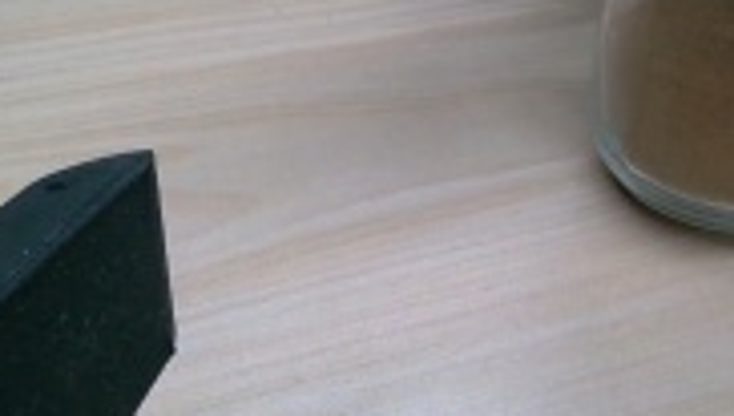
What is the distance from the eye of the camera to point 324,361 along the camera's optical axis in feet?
0.472

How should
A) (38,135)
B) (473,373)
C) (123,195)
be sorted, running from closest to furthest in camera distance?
(123,195) → (473,373) → (38,135)

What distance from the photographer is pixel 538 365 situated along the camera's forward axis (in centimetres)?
14.1

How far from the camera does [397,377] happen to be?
0.462 feet

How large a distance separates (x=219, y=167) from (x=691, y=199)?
93 millimetres

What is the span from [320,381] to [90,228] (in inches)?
2.65

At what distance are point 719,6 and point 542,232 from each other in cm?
5.5

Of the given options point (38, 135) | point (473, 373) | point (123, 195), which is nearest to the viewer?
point (123, 195)

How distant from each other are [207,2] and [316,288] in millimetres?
110

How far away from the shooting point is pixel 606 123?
16.3 centimetres

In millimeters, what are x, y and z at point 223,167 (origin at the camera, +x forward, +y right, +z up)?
(182, -28, 8)

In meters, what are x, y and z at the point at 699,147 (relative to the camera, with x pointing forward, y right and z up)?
(0.145, 0.057, 0.010)

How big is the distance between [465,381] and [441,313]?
0.015 meters

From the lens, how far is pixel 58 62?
0.702 ft

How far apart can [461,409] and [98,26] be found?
0.144 metres

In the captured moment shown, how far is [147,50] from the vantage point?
0.713 feet

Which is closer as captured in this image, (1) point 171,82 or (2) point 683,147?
(2) point 683,147

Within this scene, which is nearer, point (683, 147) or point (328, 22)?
point (683, 147)

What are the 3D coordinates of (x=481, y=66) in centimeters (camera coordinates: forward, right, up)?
(20.8, 2.8, 3.4)

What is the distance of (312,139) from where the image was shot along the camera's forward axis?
0.617ft

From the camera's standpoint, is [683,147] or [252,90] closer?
[683,147]

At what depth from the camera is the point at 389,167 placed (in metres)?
0.180

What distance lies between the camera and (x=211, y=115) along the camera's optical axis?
0.196 meters
